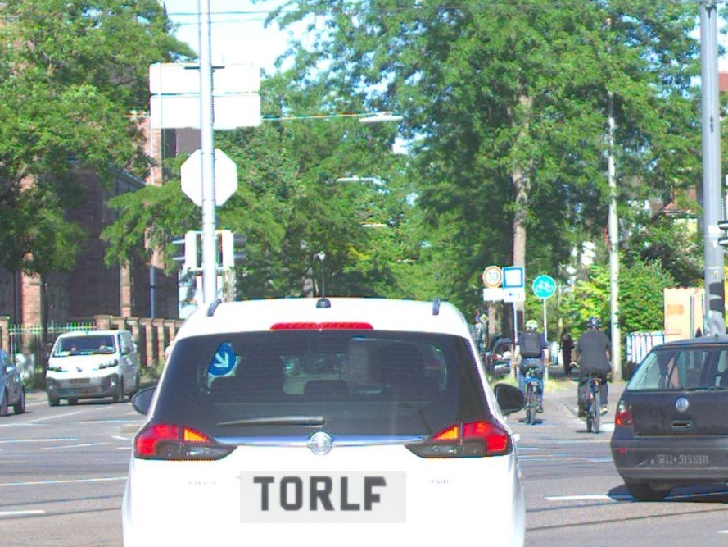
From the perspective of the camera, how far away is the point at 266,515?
1179 centimetres

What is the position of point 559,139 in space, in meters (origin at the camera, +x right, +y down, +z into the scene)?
(5.39, -3.68, 77.37)

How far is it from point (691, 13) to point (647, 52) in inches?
67.5

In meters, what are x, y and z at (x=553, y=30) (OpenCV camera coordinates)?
(5.09, -6.48, 75.52)

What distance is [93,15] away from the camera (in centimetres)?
7819

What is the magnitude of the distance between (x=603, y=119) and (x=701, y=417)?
54.8 m

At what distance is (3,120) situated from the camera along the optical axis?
259 feet

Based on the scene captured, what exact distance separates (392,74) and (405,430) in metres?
67.4

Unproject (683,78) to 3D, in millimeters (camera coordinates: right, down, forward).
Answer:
(8869, -5398, 77861)

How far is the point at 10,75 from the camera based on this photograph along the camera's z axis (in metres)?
79.2

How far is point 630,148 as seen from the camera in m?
77.4

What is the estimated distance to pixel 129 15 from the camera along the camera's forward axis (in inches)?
3140

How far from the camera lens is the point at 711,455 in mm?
22229

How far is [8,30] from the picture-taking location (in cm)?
7987

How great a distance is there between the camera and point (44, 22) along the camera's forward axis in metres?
79.6

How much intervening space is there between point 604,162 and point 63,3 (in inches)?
613
